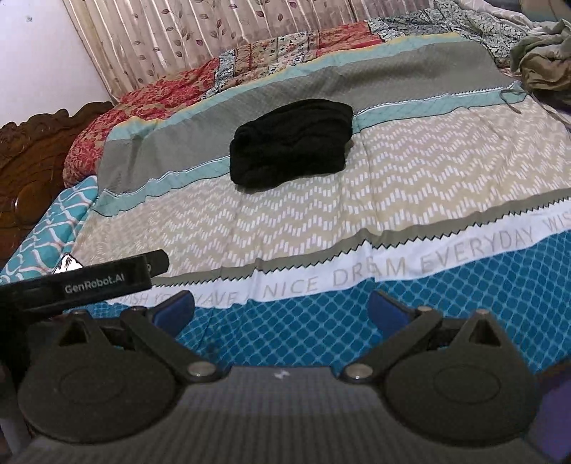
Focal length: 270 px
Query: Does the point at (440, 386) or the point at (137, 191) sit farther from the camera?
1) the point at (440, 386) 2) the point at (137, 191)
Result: 2) the point at (137, 191)
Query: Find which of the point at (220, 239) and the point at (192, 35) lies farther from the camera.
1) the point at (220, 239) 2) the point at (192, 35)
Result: 2) the point at (192, 35)
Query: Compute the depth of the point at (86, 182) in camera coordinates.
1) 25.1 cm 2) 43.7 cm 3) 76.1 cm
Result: 3) 76.1 cm
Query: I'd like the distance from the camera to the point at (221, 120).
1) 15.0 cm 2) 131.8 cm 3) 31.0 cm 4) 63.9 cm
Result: 4) 63.9 cm
